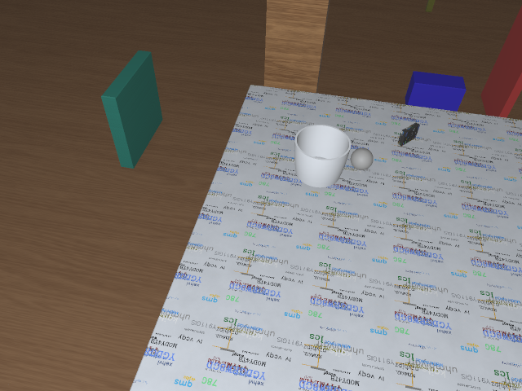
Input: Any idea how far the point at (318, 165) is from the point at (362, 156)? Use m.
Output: 0.140
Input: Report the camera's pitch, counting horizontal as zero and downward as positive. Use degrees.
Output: 47
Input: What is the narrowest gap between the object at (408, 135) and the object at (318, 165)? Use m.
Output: 0.194
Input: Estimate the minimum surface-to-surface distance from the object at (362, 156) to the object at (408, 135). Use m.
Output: 0.126
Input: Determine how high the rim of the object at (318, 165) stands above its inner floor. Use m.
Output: 0.095
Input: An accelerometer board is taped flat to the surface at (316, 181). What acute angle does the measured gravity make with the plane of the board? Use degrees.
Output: 9
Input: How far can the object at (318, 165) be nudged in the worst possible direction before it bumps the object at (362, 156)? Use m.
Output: 0.022
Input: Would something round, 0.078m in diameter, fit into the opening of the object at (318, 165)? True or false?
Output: true
